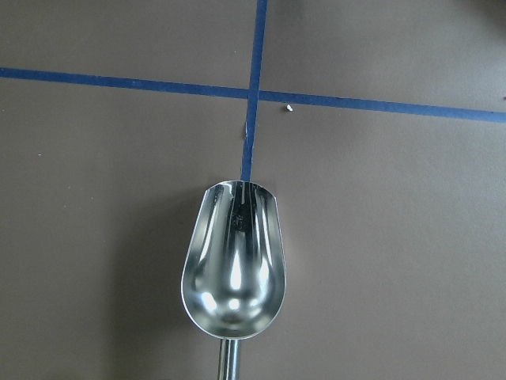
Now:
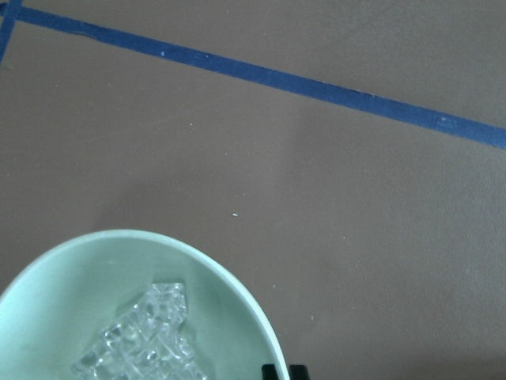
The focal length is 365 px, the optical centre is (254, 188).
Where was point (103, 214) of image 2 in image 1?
out of view
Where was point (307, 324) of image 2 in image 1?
[90, 202]
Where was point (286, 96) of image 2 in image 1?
[52, 84]
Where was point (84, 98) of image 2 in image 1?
out of view
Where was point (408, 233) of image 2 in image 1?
[129, 144]
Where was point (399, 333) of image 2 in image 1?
[135, 194]
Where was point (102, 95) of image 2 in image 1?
out of view
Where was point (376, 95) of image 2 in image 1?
[99, 75]
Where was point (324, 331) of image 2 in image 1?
[99, 203]
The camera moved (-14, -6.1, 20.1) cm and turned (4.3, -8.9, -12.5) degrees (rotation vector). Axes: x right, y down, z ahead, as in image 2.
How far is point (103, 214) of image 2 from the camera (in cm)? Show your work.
In image 1: out of view, so can't triangulate
Estimated depth ≈ 22.1 cm
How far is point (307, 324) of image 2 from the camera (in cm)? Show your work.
In image 1: (90, 202)
Lens distortion: small
Corrected for the turn = (90, 202) rotated by (-4.3, 8.9, 12.5) degrees = (151, 200)
Parallax in x = 151 − 307 = -156 px
Pixels from centre = 151 − 254 = -103 px
Depth = (focal length × move right − pixels from centre × move ahead) / parallax = (365 × (-14) − (-103) × 20.1) / (-156) = (-5110 − (-2070.3)) / (-156) = -3039.7 / (-156) = 19.5 cm
